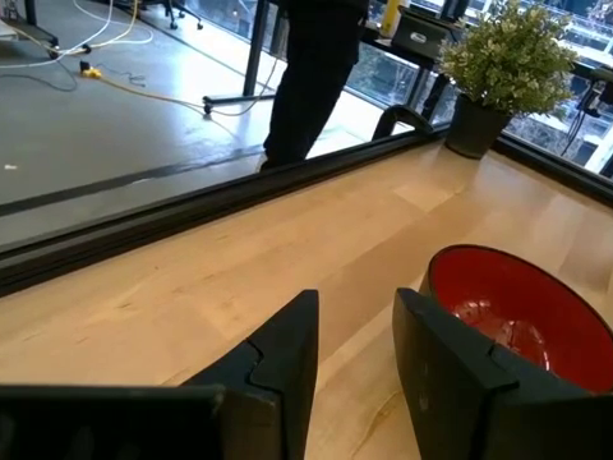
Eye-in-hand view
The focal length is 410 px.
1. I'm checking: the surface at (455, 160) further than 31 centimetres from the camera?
yes
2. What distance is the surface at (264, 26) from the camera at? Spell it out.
two hundred sixty-two centimetres
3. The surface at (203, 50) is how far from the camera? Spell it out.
three hundred fifty-one centimetres
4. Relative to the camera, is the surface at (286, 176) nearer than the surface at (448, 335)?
no
